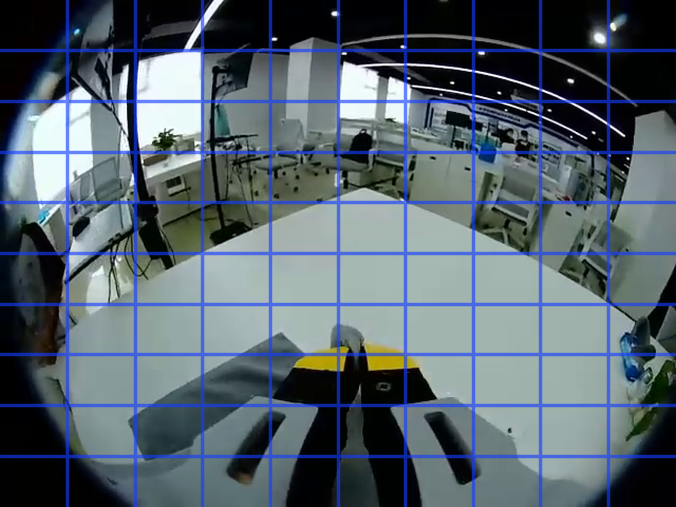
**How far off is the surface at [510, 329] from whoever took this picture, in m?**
About 0.34m

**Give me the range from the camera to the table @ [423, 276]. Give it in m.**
About 0.47m

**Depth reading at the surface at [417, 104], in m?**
About 5.52m

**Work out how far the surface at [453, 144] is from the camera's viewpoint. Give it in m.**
About 4.71m

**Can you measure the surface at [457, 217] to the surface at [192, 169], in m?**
About 2.64m

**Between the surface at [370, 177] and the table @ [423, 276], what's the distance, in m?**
About 2.83m

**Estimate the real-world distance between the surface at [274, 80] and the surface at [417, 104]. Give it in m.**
About 4.22m

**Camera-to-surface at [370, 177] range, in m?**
About 3.10m

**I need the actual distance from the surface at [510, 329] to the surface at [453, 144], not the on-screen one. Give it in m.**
About 5.61m

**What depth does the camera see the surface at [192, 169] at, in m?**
About 1.44m

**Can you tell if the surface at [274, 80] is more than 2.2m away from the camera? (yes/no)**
Yes

